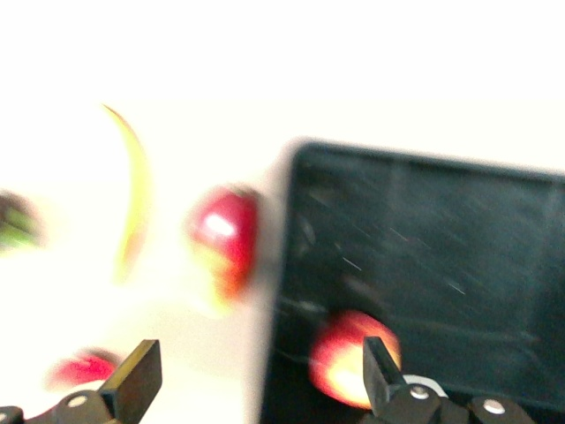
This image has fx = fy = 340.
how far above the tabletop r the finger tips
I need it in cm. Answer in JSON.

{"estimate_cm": 15.8}

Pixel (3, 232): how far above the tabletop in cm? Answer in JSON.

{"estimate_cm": 3.6}

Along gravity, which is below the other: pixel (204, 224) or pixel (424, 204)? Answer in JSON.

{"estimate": "pixel (424, 204)"}

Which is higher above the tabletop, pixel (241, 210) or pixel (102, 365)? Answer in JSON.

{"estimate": "pixel (241, 210)"}

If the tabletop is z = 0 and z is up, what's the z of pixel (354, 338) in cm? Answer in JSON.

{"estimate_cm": 4.5}

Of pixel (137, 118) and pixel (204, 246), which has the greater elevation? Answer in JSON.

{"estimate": "pixel (204, 246)"}

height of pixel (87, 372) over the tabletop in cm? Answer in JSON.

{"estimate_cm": 2.8}

